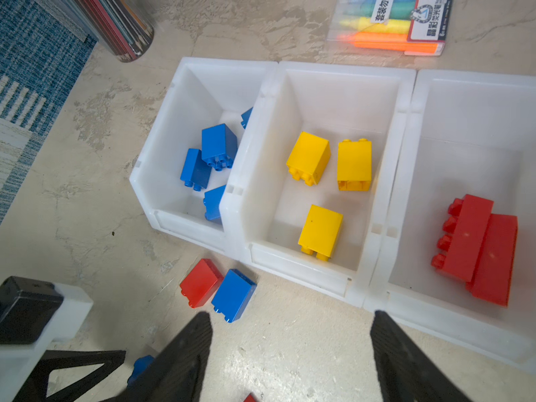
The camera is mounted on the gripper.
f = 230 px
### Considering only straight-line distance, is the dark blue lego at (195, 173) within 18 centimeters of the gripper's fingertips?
No

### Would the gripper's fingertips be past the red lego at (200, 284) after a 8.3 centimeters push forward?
No

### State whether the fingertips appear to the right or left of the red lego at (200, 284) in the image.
Right

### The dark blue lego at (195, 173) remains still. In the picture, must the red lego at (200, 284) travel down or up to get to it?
Up

